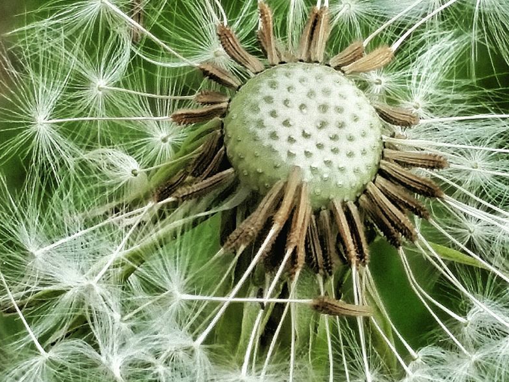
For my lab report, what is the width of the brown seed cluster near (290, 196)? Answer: 0.4 in
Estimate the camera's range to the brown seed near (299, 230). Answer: 2.3 in
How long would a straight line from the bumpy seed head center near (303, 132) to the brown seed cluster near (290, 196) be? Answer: 0.1 in
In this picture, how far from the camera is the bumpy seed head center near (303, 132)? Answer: 2.3 in
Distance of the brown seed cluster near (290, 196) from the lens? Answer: 2.3 in
